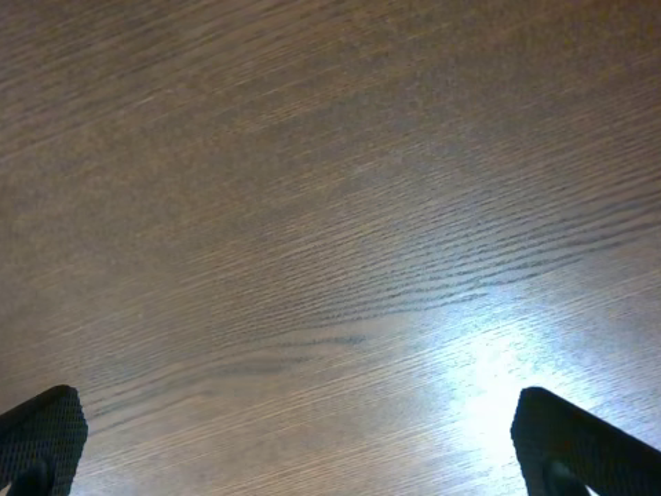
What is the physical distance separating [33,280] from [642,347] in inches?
14.43

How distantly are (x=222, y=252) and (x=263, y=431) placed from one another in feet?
0.391

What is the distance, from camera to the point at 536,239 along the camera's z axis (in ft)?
0.864

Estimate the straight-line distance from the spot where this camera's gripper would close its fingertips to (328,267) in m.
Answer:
0.164

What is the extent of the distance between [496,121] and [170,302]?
207mm

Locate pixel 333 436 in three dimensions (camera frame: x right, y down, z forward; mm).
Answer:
(2, 120, 285)

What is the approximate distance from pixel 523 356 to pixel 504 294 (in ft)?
0.144

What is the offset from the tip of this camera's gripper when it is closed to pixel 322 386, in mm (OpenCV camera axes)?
(2, 51, 181)

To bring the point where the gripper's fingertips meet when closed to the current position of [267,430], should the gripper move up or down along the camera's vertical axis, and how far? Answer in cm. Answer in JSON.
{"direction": "down", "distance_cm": 8.1}

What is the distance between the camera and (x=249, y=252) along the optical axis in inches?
9.86

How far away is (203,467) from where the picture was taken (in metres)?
0.283

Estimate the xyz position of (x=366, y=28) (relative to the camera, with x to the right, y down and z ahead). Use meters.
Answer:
(0.018, -0.111, 0.227)

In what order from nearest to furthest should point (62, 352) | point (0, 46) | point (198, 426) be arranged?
1. point (0, 46)
2. point (62, 352)
3. point (198, 426)

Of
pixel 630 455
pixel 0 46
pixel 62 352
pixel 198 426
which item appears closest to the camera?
pixel 630 455

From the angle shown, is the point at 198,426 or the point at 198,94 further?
the point at 198,426

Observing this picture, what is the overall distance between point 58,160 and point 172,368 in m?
0.135

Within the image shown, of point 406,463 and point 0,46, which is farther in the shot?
point 406,463

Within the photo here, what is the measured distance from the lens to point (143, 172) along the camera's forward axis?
234 mm

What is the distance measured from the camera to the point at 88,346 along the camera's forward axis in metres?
0.255

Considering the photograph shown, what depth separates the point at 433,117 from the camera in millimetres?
241

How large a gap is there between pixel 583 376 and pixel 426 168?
167 mm

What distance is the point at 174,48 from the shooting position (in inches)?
8.68

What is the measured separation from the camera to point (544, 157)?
9.92 inches

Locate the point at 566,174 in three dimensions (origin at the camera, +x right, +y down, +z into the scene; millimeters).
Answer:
(129, -41, 255)

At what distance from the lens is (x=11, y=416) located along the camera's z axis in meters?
0.072

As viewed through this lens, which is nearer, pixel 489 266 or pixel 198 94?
pixel 198 94

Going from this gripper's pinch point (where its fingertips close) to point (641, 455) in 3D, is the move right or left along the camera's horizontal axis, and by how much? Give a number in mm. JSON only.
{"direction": "right", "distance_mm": 52}
